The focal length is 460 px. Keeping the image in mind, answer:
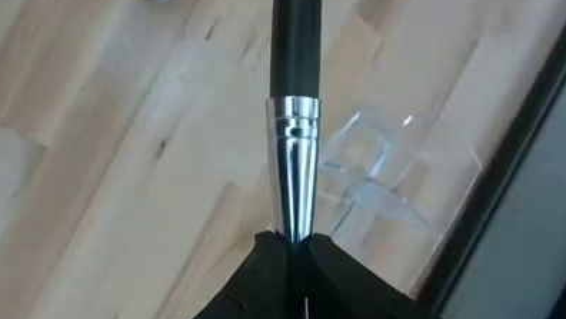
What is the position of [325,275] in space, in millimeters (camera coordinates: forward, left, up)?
(82, -7, -21)

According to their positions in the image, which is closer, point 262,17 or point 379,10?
point 262,17

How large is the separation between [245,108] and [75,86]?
0.348ft

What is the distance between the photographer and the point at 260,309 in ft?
0.22

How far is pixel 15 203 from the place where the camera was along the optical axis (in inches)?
9.53

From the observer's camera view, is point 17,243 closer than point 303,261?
No

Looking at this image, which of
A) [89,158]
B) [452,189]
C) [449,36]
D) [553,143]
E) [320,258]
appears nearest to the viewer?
[320,258]

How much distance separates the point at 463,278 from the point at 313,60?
16.00 inches

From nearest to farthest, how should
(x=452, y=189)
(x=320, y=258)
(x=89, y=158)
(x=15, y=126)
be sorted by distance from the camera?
(x=320, y=258)
(x=15, y=126)
(x=89, y=158)
(x=452, y=189)

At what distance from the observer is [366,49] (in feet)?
1.14

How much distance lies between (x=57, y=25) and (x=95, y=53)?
0.02m

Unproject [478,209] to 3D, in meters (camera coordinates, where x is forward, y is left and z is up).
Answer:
(0.450, -0.183, -0.047)

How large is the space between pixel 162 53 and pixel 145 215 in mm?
99

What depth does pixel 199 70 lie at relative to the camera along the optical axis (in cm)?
28.2

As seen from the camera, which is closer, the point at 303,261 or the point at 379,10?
the point at 303,261

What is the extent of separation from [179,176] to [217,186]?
2.9cm

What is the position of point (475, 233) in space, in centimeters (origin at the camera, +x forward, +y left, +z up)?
(44.7, -17.9, -7.0)

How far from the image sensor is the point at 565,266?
2.46 m

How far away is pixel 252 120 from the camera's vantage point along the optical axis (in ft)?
1.02

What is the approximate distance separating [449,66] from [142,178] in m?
0.27

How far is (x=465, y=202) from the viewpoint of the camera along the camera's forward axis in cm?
45.4

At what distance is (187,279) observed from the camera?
31.2 cm

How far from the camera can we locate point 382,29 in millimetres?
349
